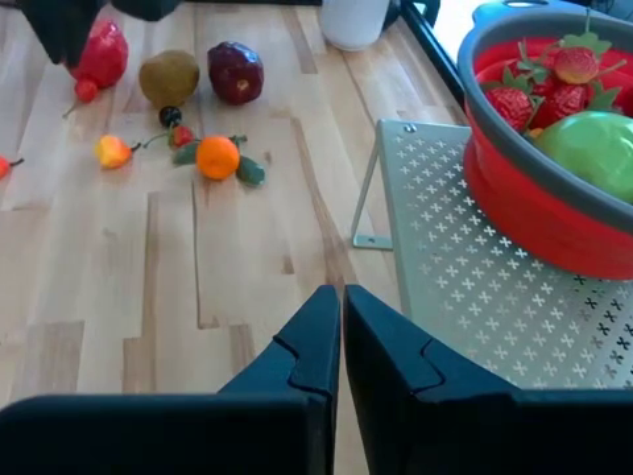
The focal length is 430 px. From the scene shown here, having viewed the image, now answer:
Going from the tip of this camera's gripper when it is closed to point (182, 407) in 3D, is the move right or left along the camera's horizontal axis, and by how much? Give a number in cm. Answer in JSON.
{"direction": "left", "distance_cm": 1.9}

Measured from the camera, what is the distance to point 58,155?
43.8 cm

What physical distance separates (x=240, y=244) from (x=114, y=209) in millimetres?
128

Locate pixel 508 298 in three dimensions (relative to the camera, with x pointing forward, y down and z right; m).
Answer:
(0.236, 0.033, 0.105)

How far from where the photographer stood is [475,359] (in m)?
0.212

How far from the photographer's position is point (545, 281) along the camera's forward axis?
24.5cm

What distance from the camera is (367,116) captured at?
0.545 m

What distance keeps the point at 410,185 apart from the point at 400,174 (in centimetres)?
1.1

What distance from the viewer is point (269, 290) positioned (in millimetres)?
374

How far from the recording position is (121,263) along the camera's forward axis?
1.217ft

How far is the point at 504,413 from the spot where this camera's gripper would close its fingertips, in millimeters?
74

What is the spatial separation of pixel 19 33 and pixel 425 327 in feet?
2.136

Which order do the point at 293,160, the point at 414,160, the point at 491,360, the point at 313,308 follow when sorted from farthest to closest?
the point at 293,160 → the point at 414,160 → the point at 491,360 → the point at 313,308

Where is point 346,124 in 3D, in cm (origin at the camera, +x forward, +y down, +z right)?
(53.0, -13.9, 3.6)

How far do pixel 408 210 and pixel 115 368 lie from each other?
0.242 metres

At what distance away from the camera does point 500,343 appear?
218 millimetres

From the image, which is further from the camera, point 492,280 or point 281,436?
point 492,280

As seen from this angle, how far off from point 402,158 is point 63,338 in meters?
0.288

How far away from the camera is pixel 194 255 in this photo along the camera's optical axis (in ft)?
1.269

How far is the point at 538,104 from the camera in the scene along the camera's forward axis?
26.1 centimetres

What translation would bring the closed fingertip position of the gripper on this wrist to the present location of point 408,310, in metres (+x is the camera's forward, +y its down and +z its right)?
(0.119, 0.020, 0.040)

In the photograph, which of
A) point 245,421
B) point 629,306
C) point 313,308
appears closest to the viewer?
point 245,421

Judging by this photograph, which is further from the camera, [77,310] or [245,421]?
[77,310]

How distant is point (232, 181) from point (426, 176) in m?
0.226

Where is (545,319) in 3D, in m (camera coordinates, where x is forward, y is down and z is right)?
(0.229, 0.044, 0.121)

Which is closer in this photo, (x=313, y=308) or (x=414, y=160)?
(x=313, y=308)

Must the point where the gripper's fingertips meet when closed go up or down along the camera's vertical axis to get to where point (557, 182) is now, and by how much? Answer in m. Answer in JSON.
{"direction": "up", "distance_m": 0.042}
